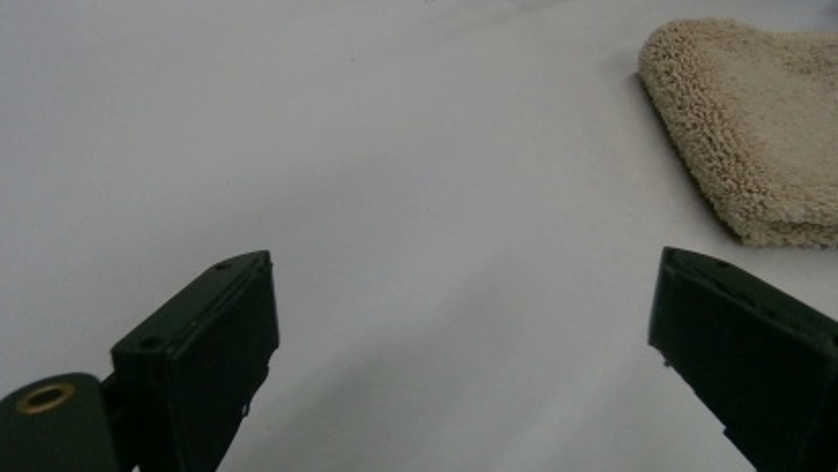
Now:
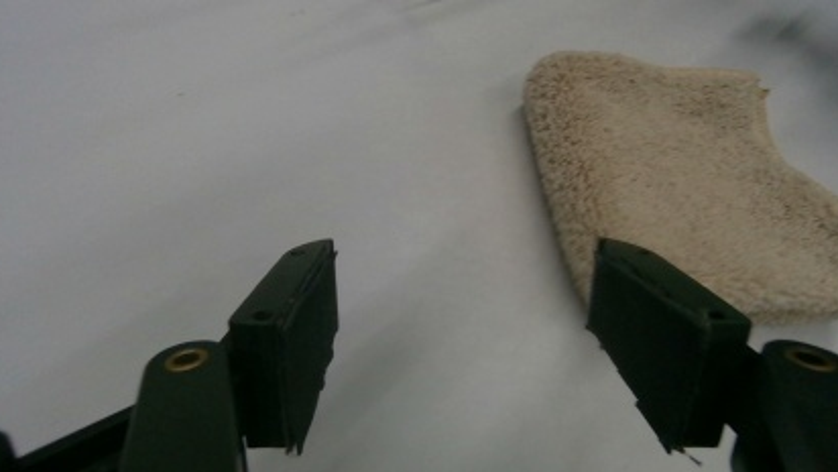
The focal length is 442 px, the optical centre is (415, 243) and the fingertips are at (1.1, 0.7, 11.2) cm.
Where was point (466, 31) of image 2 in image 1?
[574, 15]
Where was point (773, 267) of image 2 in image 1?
out of view
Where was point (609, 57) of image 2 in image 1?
[724, 22]
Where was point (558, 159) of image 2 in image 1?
[688, 105]
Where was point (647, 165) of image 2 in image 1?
[771, 107]
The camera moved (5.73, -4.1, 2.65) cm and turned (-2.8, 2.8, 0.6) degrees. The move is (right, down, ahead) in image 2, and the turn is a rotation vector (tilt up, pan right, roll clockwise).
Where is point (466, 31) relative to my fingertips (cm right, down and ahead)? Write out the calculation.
In image 1: (574, 15)
Lens distortion: small
With the camera's turn undone = (574, 15) rotated by (2.8, -2.8, -0.6) degrees = (551, -11)
Parallax in x = 551 - 466 = 85 px
Pixels from centre = 551 - 415 = 136 px
Depth = (focal length * move right - pixels from centre * move ahead) / parallax = (442 * 5.73 - 136 * 2.65) / 85 = (2532.66 - 360.4) / 85 = 2172.26 / 85 = 25.6 cm
Right of the camera = (x - centre x) * depth / focal length = (466 - 415) * 25.6 / 442 = 3.0 cm
Down from the camera = (y - centre y) * depth / focal length = (31 - 243) * 25.6 / 442 = -12.3 cm
Offset = (right, down, depth) - fingertips = (3.0, -12.3, 25.6) - (1.1, 0.7, 11.2) = (1.9, -13.0, 14.4) cm
Between the fingers? no
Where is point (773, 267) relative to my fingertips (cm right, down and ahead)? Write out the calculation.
In image 1: out of view, so can't triangulate
Depth by eye ≈ 15.9 cm
Right of the camera ≈ 13.1 cm
Down from the camera ≈ 0.9 cm
Offset = (right, down, depth) - fingertips = (13.1, 0.9, 15.9) - (1.1, 0.7, 11.2) = (12.0, 0.2, 4.7) cm
Between the fingers? no
